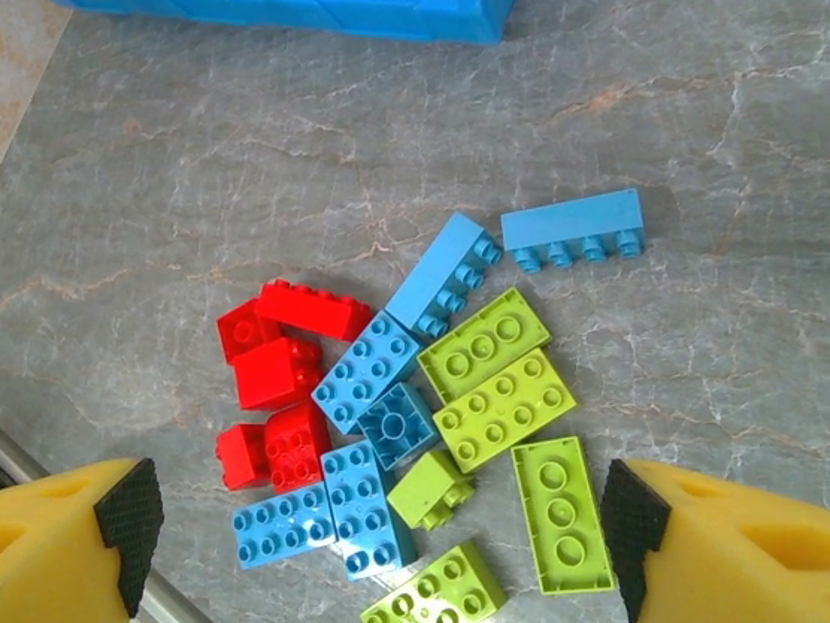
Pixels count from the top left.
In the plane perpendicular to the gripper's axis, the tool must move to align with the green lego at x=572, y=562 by 8.6cm to the right and 16.0cm down.
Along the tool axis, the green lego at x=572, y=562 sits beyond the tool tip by 10.6cm.
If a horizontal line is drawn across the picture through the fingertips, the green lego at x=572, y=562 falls below it.
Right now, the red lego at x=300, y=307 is 24.3cm from the gripper tips.
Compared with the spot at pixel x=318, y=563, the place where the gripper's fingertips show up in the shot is higher.
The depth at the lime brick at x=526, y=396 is 27.5cm.
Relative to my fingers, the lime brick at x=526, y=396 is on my right.
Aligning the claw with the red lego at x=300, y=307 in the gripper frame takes 4.4cm to the left and 9.4cm down.
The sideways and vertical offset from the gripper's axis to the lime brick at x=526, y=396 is 7.0cm to the right and 10.3cm down.
